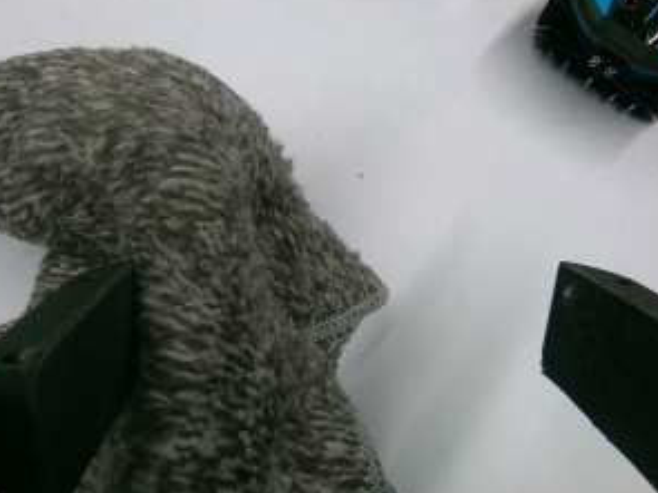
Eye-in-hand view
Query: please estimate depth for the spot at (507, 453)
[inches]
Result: About 6.1 in
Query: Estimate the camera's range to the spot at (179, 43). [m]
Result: About 0.197 m
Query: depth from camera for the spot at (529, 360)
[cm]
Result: About 16.6 cm
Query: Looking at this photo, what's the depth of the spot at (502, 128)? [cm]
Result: About 19.7 cm
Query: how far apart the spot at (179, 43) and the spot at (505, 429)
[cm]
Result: About 18.9 cm
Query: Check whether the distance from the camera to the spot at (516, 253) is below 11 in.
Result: Yes
